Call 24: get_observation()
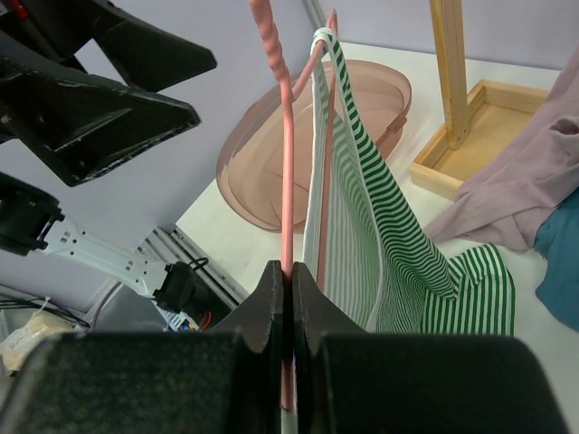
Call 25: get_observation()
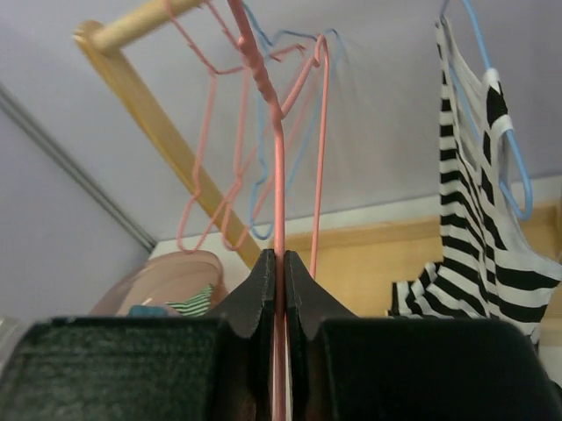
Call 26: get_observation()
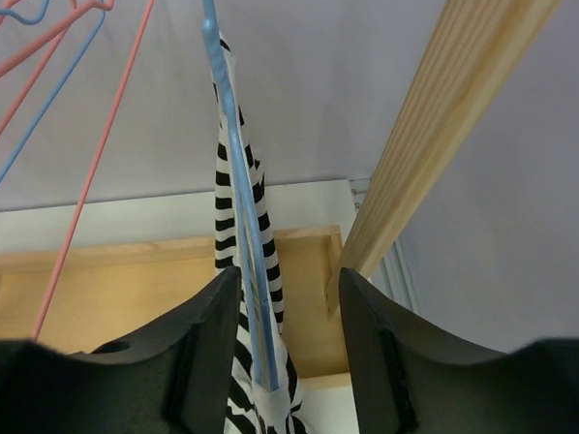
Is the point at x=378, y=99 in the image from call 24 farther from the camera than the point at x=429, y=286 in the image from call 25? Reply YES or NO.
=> YES
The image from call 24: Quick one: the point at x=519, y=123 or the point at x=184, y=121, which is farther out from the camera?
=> the point at x=519, y=123
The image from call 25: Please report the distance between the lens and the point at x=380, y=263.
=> 693 millimetres
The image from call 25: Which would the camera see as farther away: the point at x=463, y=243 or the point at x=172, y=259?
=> the point at x=172, y=259
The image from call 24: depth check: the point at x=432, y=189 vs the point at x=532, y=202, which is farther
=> the point at x=432, y=189
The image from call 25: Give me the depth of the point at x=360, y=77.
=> 615 millimetres
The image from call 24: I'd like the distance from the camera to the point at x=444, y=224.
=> 580 millimetres
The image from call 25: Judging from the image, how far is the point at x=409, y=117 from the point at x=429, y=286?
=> 316 millimetres
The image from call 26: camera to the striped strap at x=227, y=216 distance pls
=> 457 millimetres
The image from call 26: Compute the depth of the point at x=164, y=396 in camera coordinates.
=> 60 millimetres
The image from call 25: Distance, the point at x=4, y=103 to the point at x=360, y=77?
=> 823 millimetres
